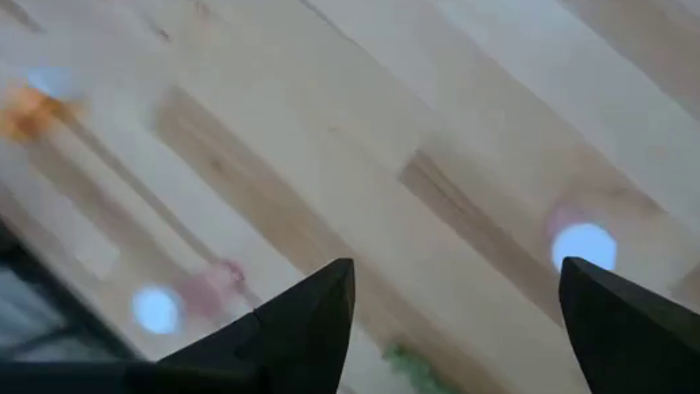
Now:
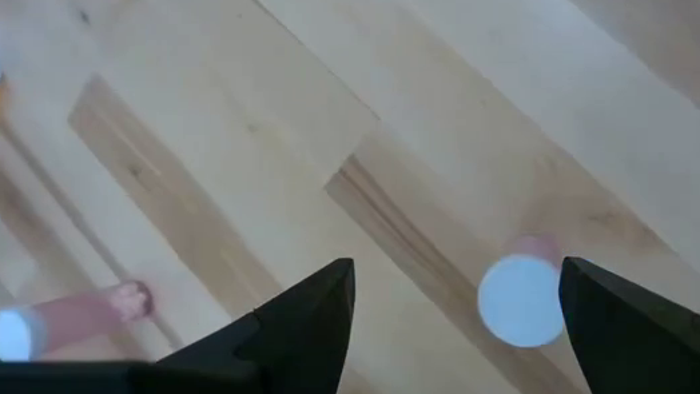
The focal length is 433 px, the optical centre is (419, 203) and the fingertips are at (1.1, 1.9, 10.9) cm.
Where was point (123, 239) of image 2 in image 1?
[209, 227]
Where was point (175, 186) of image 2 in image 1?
[260, 180]
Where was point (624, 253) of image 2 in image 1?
[636, 218]
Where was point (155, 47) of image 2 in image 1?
[235, 61]
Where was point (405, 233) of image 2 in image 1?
[465, 209]
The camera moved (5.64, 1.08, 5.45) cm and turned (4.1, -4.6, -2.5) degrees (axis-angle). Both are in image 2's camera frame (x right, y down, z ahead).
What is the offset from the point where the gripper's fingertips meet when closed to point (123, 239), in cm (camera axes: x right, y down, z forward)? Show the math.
Match in image 1: (209, 227)
Lens distortion: small
Corrected for the turn = (209, 227) rotated by (-4.1, 4.6, 2.5) degrees = (248, 249)
Parallax in x = 248 - 123 = 125 px
Pixels from centre = 248 - 419 = -171 px
Depth = (focal length · move right - pixels from centre · move ahead) / parallax = (433 · 5.64 - (-171) · 5.45) / 125 = (2442.12 - (-931.95)) / 125 = 3374.07 / 125 = 27.0 cm
Right of the camera ≈ -18.7 cm
Down from the camera ≈ 2.3 cm
Offset = (right, down, depth) - fingertips = (-18.7, 2.3, 27.0) - (1.1, 1.9, 10.9) = (-19.8, 0.4, 16.1) cm
Would the fingertips close on that exact spot? no
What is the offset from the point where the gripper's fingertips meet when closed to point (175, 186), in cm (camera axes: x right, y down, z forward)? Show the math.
Match in image 1: (260, 180)
Lens distortion: small
Corrected for the turn = (260, 180) rotated by (-4.1, 4.6, 2.5) degrees = (299, 205)
Parallax in x = 299 - 175 = 124 px
Pixels from centre = 299 - 419 = -120 px
Depth = (focal length · move right - pixels from centre · move ahead) / parallax = (433 · 5.64 - (-120) · 5.45) / 124 = (2442.12 - (-654)) / 124 = 3096.12 / 124 = 25.0 cm
Right of the camera ≈ -14.3 cm
Down from the camera ≈ -1.0 cm
Offset = (right, down, depth) - fingertips = (-14.3, -1.0, 25.0) - (1.1, 1.9, 10.9) = (-15.4, -2.9, 14.1) cm
Would the fingertips close on that exact spot? no
